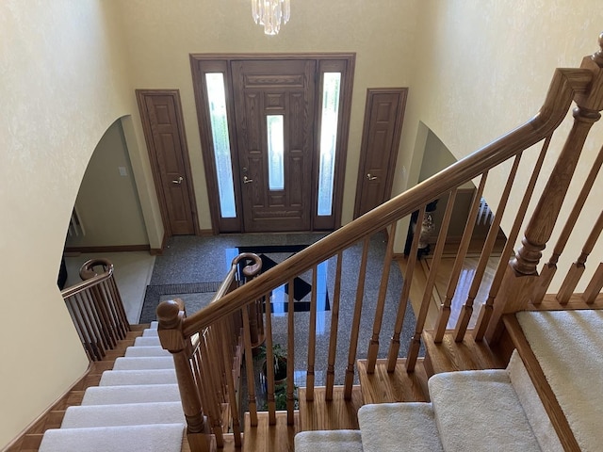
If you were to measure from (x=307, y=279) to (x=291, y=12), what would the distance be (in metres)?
2.97

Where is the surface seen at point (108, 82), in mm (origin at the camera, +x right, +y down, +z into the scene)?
(-1758, -1311, 3896)

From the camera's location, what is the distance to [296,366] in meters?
4.12

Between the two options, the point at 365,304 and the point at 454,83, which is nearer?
the point at 454,83

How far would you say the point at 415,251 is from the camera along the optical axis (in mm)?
1471

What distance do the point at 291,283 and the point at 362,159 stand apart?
158 inches

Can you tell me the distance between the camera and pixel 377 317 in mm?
1625

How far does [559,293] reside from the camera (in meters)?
1.65

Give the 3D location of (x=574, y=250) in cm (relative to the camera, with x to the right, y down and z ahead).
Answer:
(141, 12, 221)

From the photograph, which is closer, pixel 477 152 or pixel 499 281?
pixel 477 152

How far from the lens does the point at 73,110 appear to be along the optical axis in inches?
123

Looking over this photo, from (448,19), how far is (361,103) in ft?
4.60

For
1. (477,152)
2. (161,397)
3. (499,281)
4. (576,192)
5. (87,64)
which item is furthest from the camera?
(87,64)

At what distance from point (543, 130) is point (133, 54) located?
422cm

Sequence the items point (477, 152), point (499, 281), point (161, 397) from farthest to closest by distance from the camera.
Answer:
1. point (161, 397)
2. point (499, 281)
3. point (477, 152)

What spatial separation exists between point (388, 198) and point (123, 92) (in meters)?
3.36

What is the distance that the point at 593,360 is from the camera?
1.42 m

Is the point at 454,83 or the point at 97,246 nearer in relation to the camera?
the point at 454,83

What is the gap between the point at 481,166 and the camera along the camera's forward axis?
126cm

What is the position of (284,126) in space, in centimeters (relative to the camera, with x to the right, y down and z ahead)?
(-20, -116, 500)

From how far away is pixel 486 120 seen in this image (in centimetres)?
293

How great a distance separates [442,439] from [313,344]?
54cm

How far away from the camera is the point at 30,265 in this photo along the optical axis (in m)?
2.50
